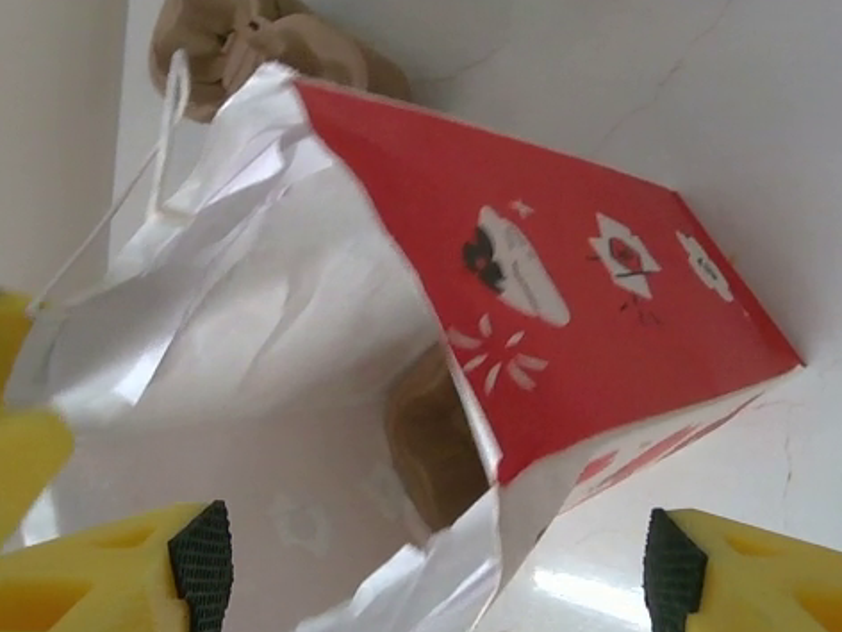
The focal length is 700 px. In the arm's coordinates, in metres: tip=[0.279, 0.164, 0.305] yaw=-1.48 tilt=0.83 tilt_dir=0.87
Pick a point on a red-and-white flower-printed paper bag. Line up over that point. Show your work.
Red-and-white flower-printed paper bag: at (548, 291)
Where the gripper would land: (818, 408)
Gap right in the image ~ -0.026 m
Gap up in the image ~ 0.041 m
Image right, in the arm's axes = (cos(yaw), sin(yaw)) = (cos(-1.48), sin(-1.48)) = (0.091, -0.996)
Image up, in the arm's axes = (-sin(yaw), cos(yaw)) = (0.996, 0.091)
Move = gap right * image right + gap up * image up = -0.026 * (0.091, -0.996) + 0.041 * (0.996, 0.091) = (0.038, 0.030) m
Target = tip + move = (0.279, 0.164) + (0.038, 0.030) = (0.317, 0.194) m
Length of the move = sqrt(0.038**2 + 0.030**2) = 0.048 m
Already lined up (within 0.02 m)? 0.048 >= 0.02, so no
